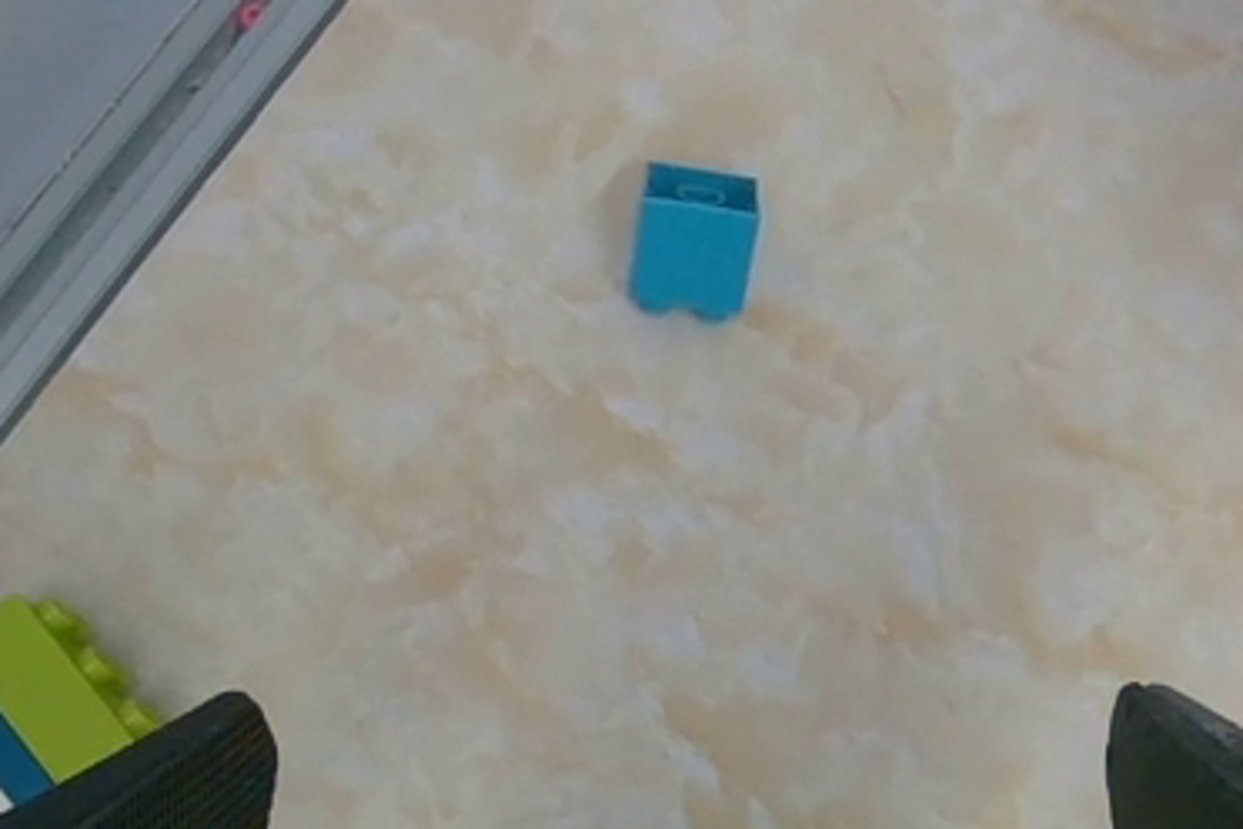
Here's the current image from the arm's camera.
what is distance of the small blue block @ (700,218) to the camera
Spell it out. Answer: thirty-eight centimetres
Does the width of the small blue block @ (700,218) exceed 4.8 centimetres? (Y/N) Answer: N
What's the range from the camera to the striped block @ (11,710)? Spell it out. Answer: thirty-three centimetres
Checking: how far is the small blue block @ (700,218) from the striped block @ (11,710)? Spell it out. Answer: twenty centimetres
